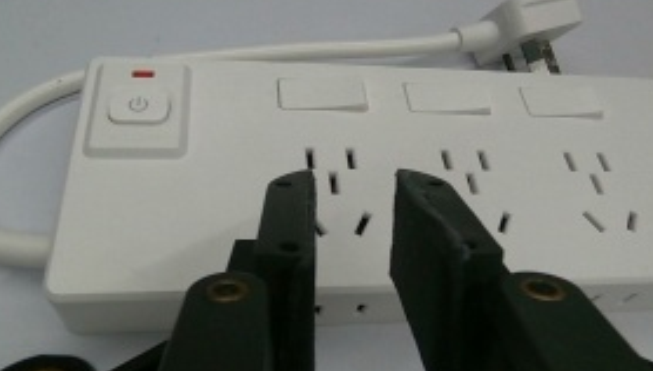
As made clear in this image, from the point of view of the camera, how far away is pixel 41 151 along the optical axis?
17.4cm

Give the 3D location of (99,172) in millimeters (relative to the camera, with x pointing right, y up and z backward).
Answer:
(-65, 4, -144)

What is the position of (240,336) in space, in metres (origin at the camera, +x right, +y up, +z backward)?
(-0.011, -0.019, -0.064)

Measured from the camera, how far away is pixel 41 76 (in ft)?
0.632

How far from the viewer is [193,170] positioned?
14.9cm

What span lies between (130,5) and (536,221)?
0.184 m

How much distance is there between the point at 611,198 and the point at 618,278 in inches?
1.14

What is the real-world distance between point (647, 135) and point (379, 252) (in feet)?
0.377

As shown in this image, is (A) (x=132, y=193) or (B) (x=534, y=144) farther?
(B) (x=534, y=144)

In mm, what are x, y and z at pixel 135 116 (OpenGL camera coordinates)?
(-58, 21, -153)

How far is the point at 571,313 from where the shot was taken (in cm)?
6.8

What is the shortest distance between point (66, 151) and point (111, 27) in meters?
0.065

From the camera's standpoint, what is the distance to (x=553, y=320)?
0.219 feet

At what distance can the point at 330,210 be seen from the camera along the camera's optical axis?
0.486 ft

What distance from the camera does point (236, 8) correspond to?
22.9 centimetres

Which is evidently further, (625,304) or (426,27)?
(426,27)

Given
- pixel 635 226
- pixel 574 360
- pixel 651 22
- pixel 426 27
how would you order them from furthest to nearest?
pixel 651 22 → pixel 426 27 → pixel 635 226 → pixel 574 360

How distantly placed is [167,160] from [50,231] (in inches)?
1.83

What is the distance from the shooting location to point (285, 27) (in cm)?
22.7

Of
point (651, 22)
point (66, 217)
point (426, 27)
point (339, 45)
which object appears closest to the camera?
point (66, 217)

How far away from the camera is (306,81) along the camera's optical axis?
6.86 inches

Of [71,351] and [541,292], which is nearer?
[541,292]

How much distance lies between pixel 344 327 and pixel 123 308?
64mm
